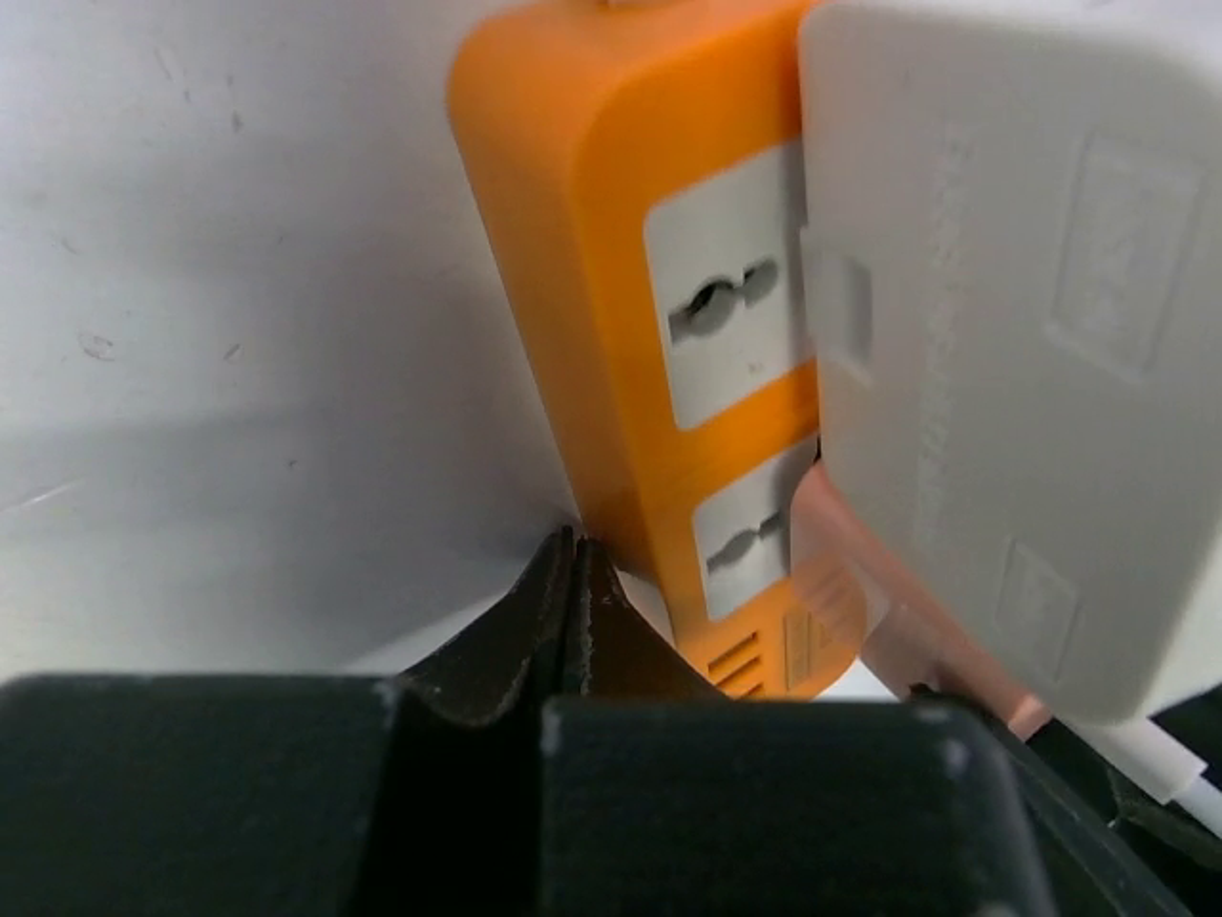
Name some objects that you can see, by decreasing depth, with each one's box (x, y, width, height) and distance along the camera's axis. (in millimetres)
white plastic adapter: [693, 439, 124, 182], 134 mm
white plastic adapter: [643, 139, 168, 291], 93 mm
orange power strip: [449, 0, 403, 697], 80 mm
white plastic adapter: [800, 0, 422, 726], 64 mm

